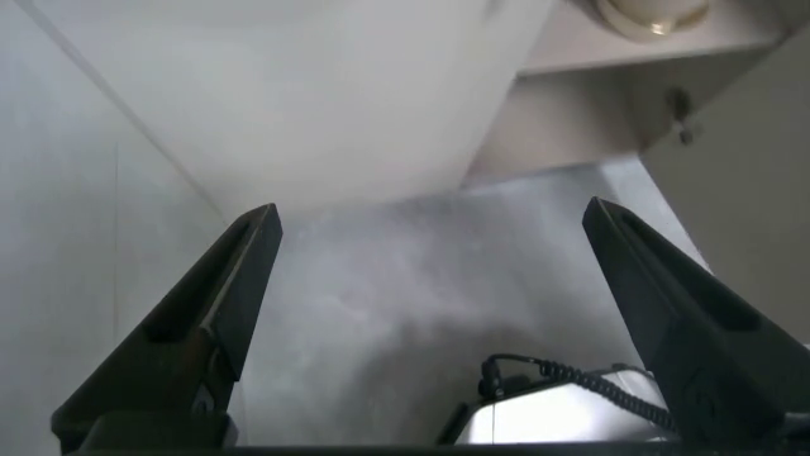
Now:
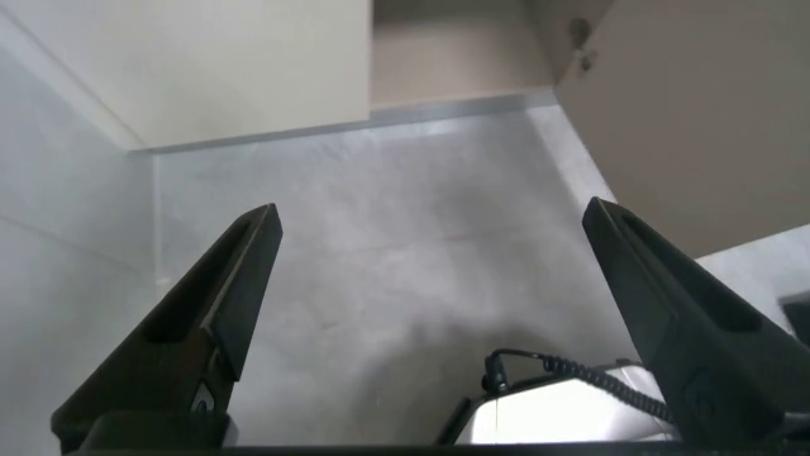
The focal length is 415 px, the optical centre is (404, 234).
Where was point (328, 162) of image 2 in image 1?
[404, 229]
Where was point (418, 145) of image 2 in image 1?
[493, 207]
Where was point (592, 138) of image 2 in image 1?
[686, 209]
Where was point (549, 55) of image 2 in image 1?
[635, 118]
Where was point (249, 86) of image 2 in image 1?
[357, 179]
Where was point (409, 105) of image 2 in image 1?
[496, 175]
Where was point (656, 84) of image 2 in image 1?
[780, 171]
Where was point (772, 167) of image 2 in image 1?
out of view
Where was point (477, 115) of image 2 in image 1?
[551, 174]
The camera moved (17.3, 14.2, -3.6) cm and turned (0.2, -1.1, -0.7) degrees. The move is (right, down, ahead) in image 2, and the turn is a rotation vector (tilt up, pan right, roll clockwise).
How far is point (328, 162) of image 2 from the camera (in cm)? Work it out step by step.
Match in image 1: (404, 229)
Lens distortion: small
Corrected for the turn = (404, 229) rotated by (-0.2, 1.1, 0.7) degrees = (412, 230)
Parallax in x = 412 - 328 = 84 px
Pixels from centre = 412 - 404 = 8 px
Depth = (focal length * move right - pixels from centre * move ahead) / parallax = (415 * 17.3 - 8 * (-3.6)) / 84 = (7179.5 - (-28.8)) / 84 = 7208.3 / 84 = 85.8 cm
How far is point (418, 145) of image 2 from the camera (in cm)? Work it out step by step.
Match in image 1: (493, 207)
Lens distortion: small
Corrected for the turn = (493, 207) rotated by (-0.2, 1.1, 0.7) degrees = (502, 209)
Parallax in x = 502 - 418 = 84 px
Pixels from centre = 502 - 404 = 98 px
Depth = (focal length * move right - pixels from centre * move ahead) / parallax = (415 * 17.3 - 98 * (-3.6)) / 84 = (7179.5 - (-352.8)) / 84 = 7532.3 / 84 = 89.7 cm
